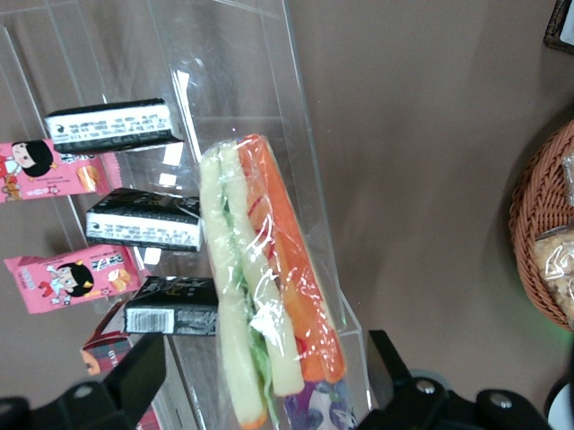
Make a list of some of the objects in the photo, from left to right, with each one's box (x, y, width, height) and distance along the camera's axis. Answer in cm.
1. pink snack package: [0, 139, 121, 63], 28.4 cm
2. clear plastic tray: [0, 0, 370, 417], 34.0 cm
3. pink snack package: [4, 245, 137, 69], 31.2 cm
4. black snack package: [45, 99, 135, 55], 21.2 cm
5. red snack box: [81, 303, 81, 127], 28.2 cm
6. black snack package: [86, 188, 117, 63], 22.7 cm
7. black snack package: [124, 277, 94, 59], 24.8 cm
8. clear plastic food bag: [200, 135, 156, 295], 14.4 cm
9. brown wicker basket: [509, 121, 65, 210], 33.9 cm
10. brown wicker basket: [544, 0, 30, 54], 35.1 cm

